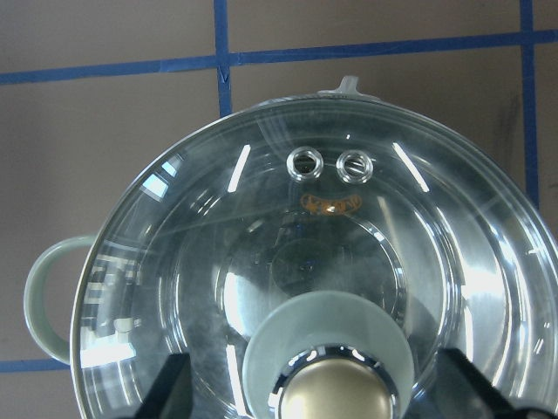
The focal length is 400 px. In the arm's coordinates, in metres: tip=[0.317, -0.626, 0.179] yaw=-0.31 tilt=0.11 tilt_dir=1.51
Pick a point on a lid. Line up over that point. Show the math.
Lid: pixel (309, 163)
Where the gripper would land: (311, 358)
Gap right in the picture ≈ 0.003 m
Gap up in the picture ≈ 0.085 m
Picture right, in the arm's axes = (cos(yaw), sin(yaw)) = (cos(-0.31), sin(-0.31)) = (0.952, -0.305)
Picture up, in the arm's axes = (-sin(yaw), cos(yaw)) = (0.305, 0.952)
Move = gap right × picture right + gap up × picture up = 0.003 × (0.952, -0.305) + 0.085 × (0.305, 0.952) = (0.029, 0.080) m
New position = tip + move = (0.317, -0.626) + (0.029, 0.080) = (0.346, -0.546) m
Length of the move = √(0.029² + 0.080²) = 0.085 m
Lined up already (within 0.02 m)? 0.085 ≥ 0.02, so no
